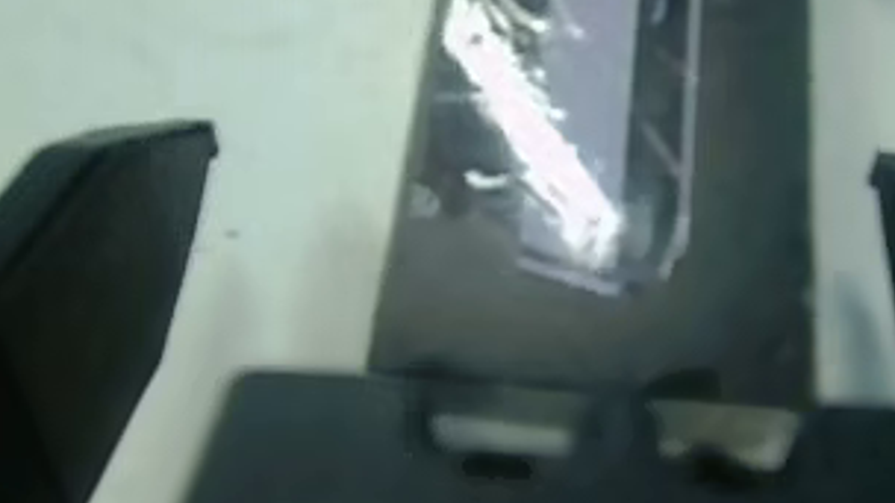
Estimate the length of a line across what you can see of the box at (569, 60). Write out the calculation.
Real size ≈ 5.2 cm
Opposite edges: (429, 55), (809, 69)
Apparent size = √((809 − 429)² + (69 − 55)²) = 380 px
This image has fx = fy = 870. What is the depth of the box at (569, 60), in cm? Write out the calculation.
Depth = focal length × real size ÷ apparent size = 870 × 5.2 ÷ 380 = 11.9 cm
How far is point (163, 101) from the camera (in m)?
0.142
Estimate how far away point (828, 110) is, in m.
0.143
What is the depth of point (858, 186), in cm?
13.8
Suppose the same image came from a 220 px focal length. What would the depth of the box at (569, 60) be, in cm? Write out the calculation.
Depth = focal length × real size ÷ apparent size = 220 × 5.2 ÷ 380 = 3.0 cm
